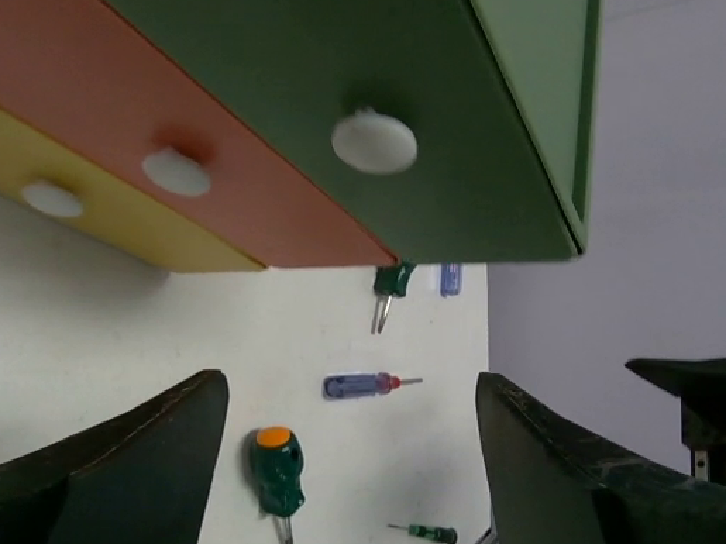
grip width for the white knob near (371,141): 0.9 inches.
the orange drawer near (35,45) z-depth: 5.4 inches.
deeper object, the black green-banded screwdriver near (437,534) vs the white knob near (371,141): The black green-banded screwdriver.
